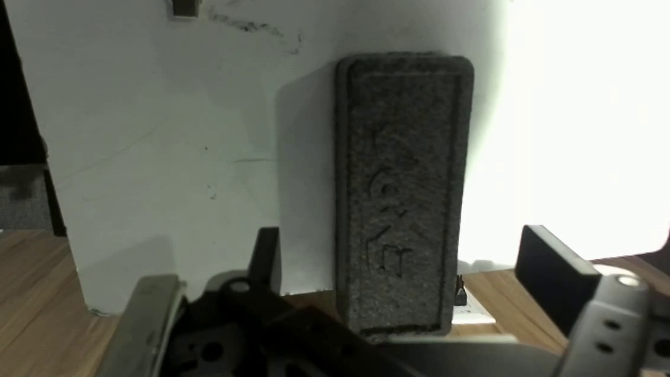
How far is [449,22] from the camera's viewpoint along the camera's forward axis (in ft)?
0.637

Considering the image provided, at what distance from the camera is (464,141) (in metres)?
0.188

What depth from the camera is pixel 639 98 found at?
0.210 m

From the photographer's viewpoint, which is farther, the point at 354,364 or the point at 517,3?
the point at 517,3

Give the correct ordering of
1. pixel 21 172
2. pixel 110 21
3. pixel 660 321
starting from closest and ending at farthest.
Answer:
pixel 660 321, pixel 110 21, pixel 21 172

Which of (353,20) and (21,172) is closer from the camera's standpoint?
(353,20)

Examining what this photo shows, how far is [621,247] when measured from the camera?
227 millimetres

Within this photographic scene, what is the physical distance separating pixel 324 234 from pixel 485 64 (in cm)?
10.7

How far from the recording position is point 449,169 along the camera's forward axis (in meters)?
0.190

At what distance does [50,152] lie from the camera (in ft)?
0.627

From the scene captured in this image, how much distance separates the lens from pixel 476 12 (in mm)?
194

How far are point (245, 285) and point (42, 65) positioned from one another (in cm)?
14.4

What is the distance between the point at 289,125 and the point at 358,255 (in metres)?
0.066

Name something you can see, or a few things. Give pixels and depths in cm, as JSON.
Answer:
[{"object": "dark grey felt block", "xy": [407, 160], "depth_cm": 18.8}, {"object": "white wall socket", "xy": [472, 312], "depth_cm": 74.7}, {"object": "white panel", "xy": [179, 130], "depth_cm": 19.3}]

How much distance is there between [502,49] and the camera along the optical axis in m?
0.199

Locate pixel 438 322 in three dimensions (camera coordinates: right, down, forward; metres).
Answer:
(0.048, 0.062, 0.204)

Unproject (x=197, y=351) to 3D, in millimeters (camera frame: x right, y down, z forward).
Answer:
(-35, 42, 110)

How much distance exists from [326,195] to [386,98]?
5.4 cm
